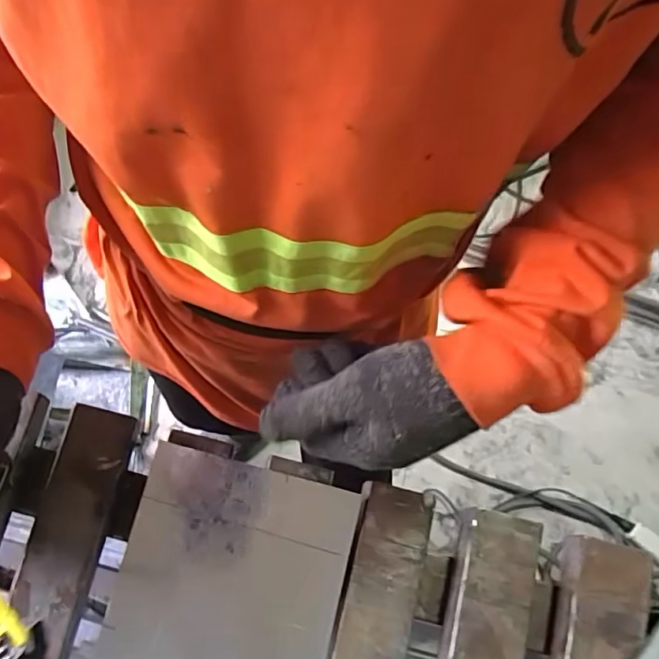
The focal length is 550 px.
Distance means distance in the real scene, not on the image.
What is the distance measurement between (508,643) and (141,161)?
0.378 m

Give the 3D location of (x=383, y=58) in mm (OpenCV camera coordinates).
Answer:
(15, -90, 217)

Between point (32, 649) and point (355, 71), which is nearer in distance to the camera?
point (32, 649)

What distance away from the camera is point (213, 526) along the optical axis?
369mm

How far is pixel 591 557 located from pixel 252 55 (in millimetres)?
382

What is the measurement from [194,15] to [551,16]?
116 mm

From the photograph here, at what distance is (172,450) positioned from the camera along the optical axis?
37.8cm

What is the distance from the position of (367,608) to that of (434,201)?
0.261 metres

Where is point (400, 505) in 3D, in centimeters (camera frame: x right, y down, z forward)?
(4.9, 12.8, 39.6)

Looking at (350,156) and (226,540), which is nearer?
(350,156)

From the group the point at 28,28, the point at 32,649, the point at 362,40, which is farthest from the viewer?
the point at 28,28

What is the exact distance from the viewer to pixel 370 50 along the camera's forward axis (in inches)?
8.45

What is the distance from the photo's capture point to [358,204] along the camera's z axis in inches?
11.13

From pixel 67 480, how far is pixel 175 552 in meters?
0.097

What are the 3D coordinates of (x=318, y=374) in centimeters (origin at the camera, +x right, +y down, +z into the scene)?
(-1.1, 3.4, 39.3)

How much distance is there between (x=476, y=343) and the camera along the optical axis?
12.37 inches

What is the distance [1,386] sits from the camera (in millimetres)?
297

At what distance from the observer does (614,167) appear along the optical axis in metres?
0.326

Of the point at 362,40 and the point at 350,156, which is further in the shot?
the point at 350,156

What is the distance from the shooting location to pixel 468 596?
37.9cm

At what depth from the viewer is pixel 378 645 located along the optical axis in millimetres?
356

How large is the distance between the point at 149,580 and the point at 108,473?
0.274 ft

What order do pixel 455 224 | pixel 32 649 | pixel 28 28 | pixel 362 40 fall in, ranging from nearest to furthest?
pixel 32 649 < pixel 362 40 < pixel 28 28 < pixel 455 224
